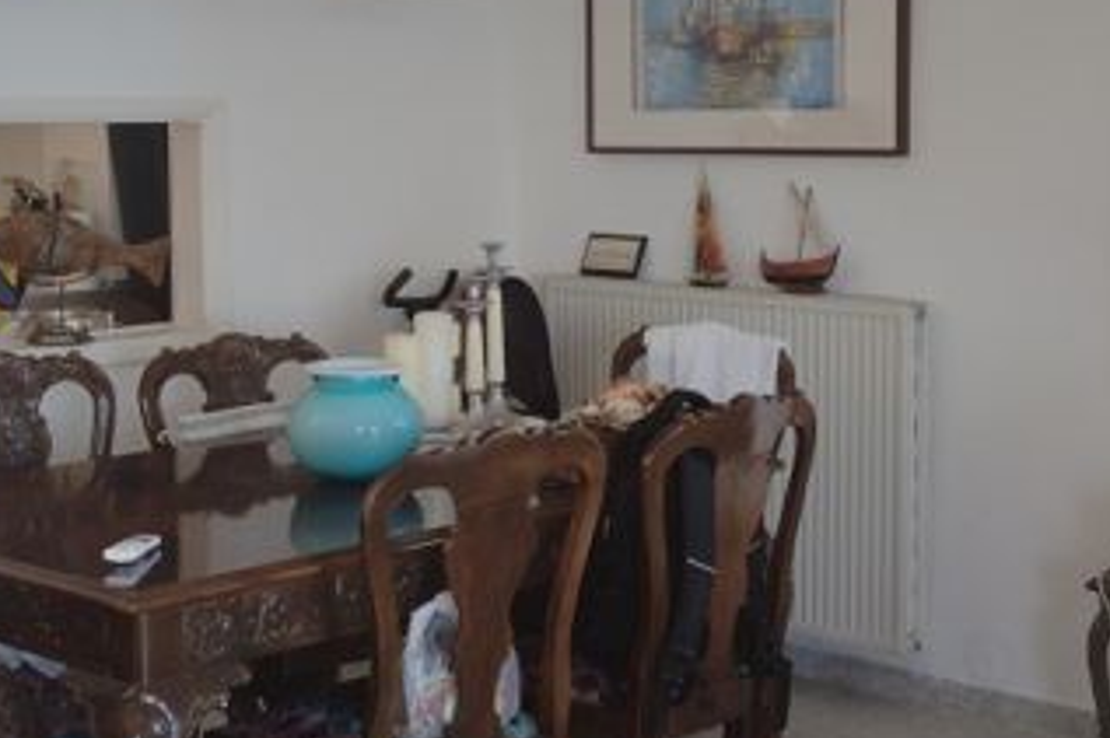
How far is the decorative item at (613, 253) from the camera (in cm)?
571.7
